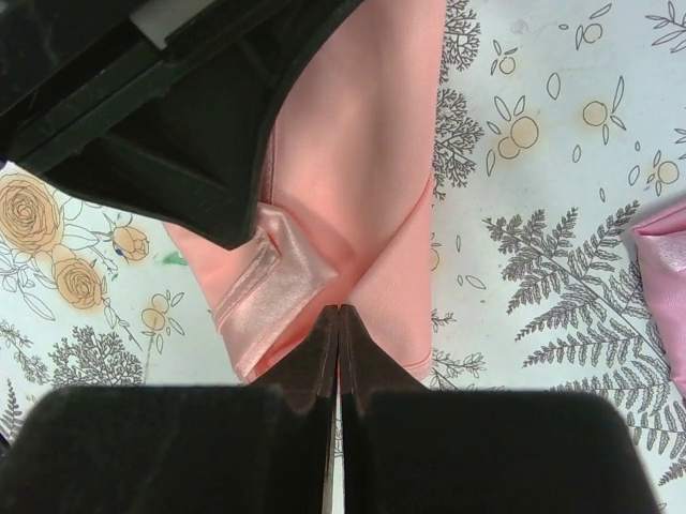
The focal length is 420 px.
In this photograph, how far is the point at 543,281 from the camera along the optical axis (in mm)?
168

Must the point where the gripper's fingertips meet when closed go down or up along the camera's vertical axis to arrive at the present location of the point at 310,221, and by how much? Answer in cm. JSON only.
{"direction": "up", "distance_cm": 3.5}

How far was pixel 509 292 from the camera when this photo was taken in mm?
171

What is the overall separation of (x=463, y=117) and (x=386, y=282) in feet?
0.223

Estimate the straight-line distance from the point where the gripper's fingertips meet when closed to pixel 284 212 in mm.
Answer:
46

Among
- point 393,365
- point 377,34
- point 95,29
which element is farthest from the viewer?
point 377,34

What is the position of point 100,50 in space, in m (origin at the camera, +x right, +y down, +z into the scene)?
(-0.048, -0.042, 0.082)

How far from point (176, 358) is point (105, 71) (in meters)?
0.159

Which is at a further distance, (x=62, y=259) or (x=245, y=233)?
(x=62, y=259)

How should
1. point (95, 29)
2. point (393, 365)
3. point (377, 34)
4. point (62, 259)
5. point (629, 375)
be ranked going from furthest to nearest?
point (62, 259) → point (629, 375) → point (377, 34) → point (393, 365) → point (95, 29)

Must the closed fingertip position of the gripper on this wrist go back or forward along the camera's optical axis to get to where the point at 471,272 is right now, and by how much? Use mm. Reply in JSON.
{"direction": "forward", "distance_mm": 23}

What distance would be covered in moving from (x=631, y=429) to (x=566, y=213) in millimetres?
99

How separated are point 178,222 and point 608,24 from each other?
161mm

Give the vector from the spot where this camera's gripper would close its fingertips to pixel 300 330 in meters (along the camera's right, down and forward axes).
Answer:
(-0.016, 0.009, 0.022)

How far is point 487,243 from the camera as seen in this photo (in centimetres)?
16.8

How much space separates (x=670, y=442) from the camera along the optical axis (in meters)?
0.176

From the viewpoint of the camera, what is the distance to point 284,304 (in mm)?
170

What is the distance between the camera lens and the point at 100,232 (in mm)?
199

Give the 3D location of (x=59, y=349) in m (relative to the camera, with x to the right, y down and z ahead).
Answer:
(-0.152, 0.047, 0.223)

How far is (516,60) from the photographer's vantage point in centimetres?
14.9

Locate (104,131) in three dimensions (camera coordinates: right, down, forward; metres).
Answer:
(-0.054, -0.029, 0.094)

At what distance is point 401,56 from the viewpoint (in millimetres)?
144

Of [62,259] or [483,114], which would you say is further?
[62,259]

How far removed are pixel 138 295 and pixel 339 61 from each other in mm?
142

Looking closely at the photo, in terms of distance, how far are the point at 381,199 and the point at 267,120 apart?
59 millimetres

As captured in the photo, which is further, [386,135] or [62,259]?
[62,259]

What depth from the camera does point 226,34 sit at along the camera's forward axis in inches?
3.18
